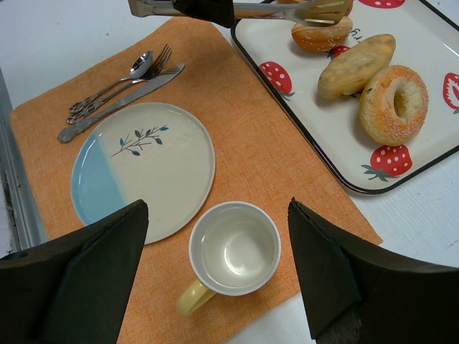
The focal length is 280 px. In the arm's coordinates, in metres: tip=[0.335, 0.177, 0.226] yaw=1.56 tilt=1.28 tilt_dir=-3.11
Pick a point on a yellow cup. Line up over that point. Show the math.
Yellow cup: pixel (234, 251)
Going straight down, the gripper lands at: (246, 252)
Offset right in the image ≈ -0.014 m
Offset up in the image ≈ 0.002 m
Image right, in the arm's axes = (cos(yaw), sin(yaw)) = (cos(1.56), sin(1.56)) = (0.011, 1.000)
Image up, in the arm's axes = (-sin(yaw), cos(yaw)) = (-1.000, 0.011)
Move = offset right × image right + offset up × image up = -0.014 × (0.011, 1.000) + 0.002 × (-1.000, 0.011) = (-0.002, -0.014) m
Goal = tip + move = (0.335, 0.177) + (-0.002, -0.014) = (0.333, 0.163) m
Distance to move = √((-0.002)² + (-0.014)²) = 0.014 m
Lined up already (within 0.02 m)? 0.014 < 0.02, so yes
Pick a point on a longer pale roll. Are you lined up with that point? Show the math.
Longer pale roll: pixel (357, 64)
Going straight down, the gripper lands at: (246, 252)
Offset right in the image ≈ 0.150 m
Offset up in the image ≈ 0.228 m
Image right, in the arm's axes = (cos(yaw), sin(yaw)) = (cos(1.56), sin(1.56)) = (0.011, 1.000)
Image up, in the arm's axes = (-sin(yaw), cos(yaw)) = (-1.000, 0.011)
Move = offset right × image right + offset up × image up = 0.150 × (0.011, 1.000) + 0.228 × (-1.000, 0.011) = (-0.226, 0.153) m
Goal = tip + move = (0.335, 0.177) + (-0.226, 0.153) = (0.109, 0.330) m
Distance to move = √((-0.226)² + 0.153²) = 0.273 m
Lined up (within 0.02 m)? 0.273 ≥ 0.02, so no
